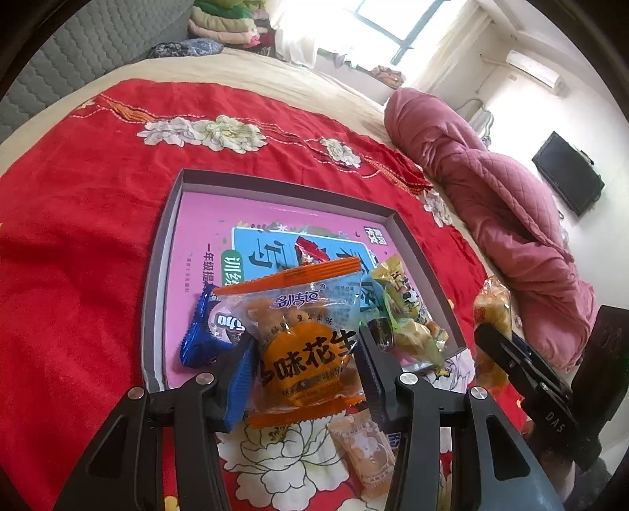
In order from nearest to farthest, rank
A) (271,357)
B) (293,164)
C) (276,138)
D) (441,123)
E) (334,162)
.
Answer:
(271,357) → (293,164) → (276,138) → (334,162) → (441,123)

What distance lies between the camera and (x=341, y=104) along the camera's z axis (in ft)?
2.644

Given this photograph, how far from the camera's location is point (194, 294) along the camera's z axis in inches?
6.87

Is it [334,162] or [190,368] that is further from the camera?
[334,162]

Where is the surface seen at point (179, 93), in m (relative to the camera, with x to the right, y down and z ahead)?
(-0.269, -0.366, 0.351)

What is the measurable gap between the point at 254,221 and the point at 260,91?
55.1 centimetres

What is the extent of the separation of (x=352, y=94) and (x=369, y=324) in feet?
4.678

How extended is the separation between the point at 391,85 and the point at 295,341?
3263 mm

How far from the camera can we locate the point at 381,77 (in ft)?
6.980

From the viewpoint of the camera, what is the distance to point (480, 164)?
542 mm

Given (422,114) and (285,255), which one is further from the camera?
(422,114)

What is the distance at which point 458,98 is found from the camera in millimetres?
2199

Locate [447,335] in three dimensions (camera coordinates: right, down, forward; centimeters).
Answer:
(15.8, 7.6, 23.9)

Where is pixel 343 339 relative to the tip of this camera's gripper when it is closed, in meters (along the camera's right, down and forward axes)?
(0.015, -0.005, -0.031)

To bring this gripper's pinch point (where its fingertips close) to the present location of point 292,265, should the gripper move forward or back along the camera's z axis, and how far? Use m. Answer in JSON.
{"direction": "forward", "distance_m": 0.105}

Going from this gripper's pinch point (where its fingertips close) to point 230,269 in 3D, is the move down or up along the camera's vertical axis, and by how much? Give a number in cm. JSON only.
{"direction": "up", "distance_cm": 3.5}

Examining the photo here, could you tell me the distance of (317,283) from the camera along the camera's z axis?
105mm

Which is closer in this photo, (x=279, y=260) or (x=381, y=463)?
(x=381, y=463)

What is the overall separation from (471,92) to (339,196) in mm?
3590

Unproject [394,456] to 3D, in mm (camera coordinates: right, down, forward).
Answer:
(66, 146, 139)

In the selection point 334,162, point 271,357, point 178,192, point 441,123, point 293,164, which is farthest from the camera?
point 441,123

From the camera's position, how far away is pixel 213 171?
23.0 centimetres

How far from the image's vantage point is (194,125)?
1.016ft

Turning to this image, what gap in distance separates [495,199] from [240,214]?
737 millimetres

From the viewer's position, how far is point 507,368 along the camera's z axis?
115mm

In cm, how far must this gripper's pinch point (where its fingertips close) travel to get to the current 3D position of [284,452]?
9.2

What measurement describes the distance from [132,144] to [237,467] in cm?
37.4
